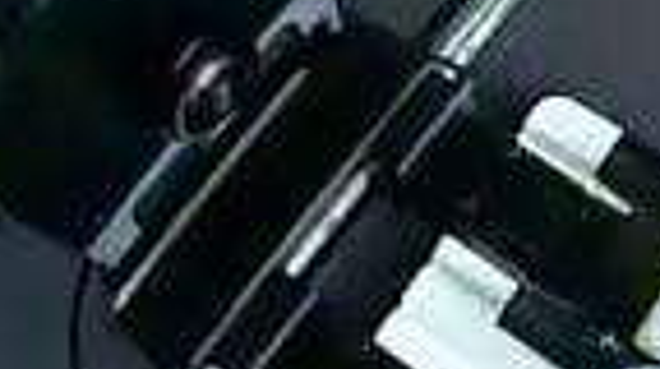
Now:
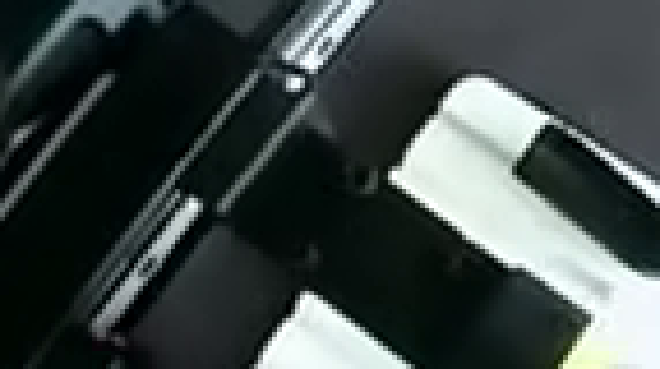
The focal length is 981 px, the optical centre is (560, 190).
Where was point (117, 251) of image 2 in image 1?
[313, 208]
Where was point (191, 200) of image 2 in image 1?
[366, 170]
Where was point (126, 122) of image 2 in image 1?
[317, 107]
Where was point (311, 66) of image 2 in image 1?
[463, 64]
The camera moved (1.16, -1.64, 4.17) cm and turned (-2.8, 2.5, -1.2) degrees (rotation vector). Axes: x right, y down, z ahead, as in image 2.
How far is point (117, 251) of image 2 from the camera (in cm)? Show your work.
Same point in image 1: (313, 208)
Lens distortion: too large to triangulate
Depth by eye ≈ 12.9 cm
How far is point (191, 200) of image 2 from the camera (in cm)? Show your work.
Same point in image 1: (366, 170)
Lens distortion: too large to triangulate
Depth by eye ≈ 13.7 cm
